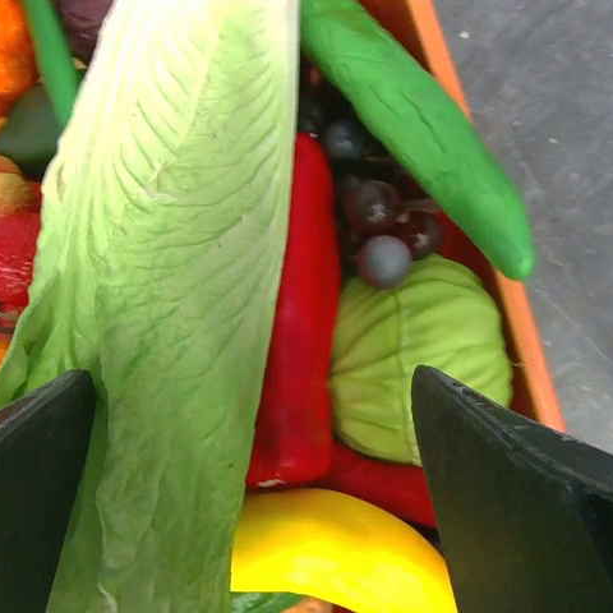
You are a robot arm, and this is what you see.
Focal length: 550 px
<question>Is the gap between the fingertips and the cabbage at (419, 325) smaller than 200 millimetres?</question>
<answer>yes</answer>
